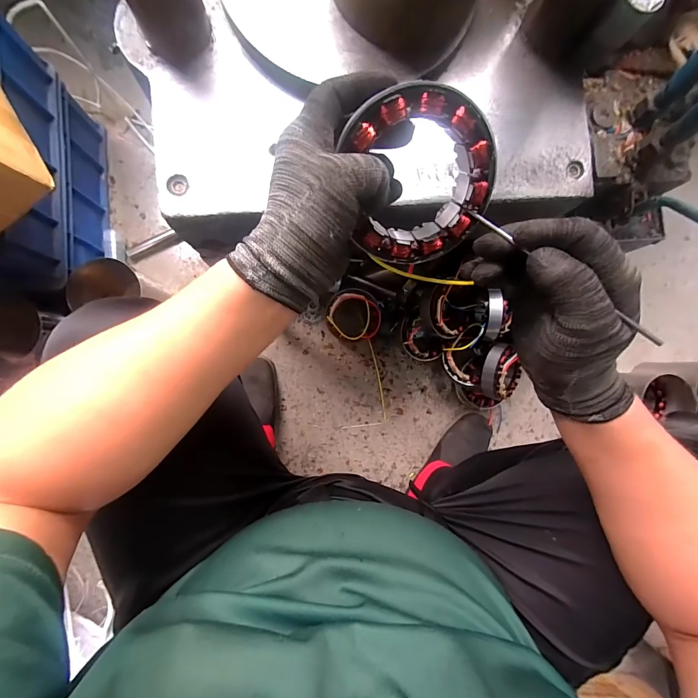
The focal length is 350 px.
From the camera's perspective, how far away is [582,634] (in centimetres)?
34.4

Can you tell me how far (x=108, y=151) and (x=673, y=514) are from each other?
1080mm

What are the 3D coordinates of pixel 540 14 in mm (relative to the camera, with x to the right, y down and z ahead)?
(199, -348, 367)

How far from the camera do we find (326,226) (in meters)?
0.219

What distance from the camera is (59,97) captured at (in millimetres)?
635

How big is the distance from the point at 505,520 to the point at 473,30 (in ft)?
1.793

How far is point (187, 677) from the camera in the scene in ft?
0.604

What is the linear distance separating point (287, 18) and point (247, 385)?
55.8 cm

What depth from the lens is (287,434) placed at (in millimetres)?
779

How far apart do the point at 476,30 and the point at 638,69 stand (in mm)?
304

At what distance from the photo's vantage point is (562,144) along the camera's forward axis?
1.273 feet

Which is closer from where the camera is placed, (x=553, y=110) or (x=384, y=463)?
(x=553, y=110)

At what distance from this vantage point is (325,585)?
0.852ft

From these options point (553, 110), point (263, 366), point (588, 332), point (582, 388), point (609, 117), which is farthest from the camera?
point (263, 366)

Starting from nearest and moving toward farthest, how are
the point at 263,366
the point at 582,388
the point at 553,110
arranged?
the point at 582,388, the point at 553,110, the point at 263,366

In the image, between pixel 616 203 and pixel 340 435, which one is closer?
pixel 616 203

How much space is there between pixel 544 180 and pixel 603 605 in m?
0.434

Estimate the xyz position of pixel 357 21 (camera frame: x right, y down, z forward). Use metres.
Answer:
(0.008, -0.319, 0.343)

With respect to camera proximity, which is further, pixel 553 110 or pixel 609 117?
pixel 609 117

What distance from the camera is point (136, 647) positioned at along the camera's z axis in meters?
0.186

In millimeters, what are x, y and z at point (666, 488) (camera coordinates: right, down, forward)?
(241, 106, 267)

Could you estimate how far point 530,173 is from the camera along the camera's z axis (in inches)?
15.11

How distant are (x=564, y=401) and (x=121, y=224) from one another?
889mm
